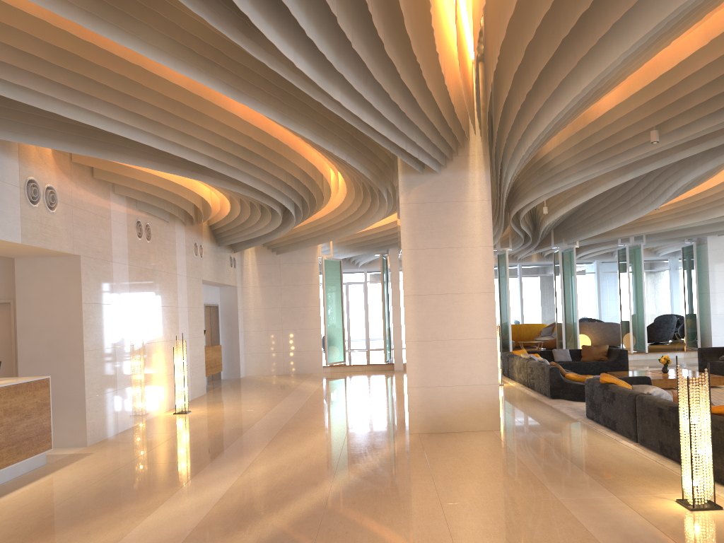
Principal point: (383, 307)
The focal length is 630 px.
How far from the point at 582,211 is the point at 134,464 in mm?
11986

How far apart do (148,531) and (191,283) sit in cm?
911

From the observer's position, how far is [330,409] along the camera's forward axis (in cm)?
1110

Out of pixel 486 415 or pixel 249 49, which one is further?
pixel 486 415

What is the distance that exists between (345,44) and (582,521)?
4239mm

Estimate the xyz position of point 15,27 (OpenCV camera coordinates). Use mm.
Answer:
(-2689, -2047, 4575)

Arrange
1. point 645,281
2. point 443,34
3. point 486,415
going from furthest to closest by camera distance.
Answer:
point 645,281, point 486,415, point 443,34

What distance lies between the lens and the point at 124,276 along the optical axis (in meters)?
9.94

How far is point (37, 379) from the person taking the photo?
734 cm

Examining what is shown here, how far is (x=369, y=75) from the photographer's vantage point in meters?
5.77

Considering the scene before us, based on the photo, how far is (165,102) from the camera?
624 cm

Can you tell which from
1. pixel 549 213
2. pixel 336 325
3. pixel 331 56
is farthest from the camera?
pixel 336 325

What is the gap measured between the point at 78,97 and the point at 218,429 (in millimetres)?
5385

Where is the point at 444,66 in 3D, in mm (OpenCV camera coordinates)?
(596, -2372, 6157)

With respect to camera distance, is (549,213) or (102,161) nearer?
(102,161)

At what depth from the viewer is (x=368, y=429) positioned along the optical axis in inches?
353

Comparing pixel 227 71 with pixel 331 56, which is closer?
pixel 331 56

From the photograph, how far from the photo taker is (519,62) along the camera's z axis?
5422mm

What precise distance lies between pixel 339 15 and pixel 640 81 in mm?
3817

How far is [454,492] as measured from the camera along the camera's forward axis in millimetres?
5662

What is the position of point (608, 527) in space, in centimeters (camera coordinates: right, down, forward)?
(165, 162, 462)

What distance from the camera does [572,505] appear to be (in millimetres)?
5161

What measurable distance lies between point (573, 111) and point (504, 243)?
1372 cm
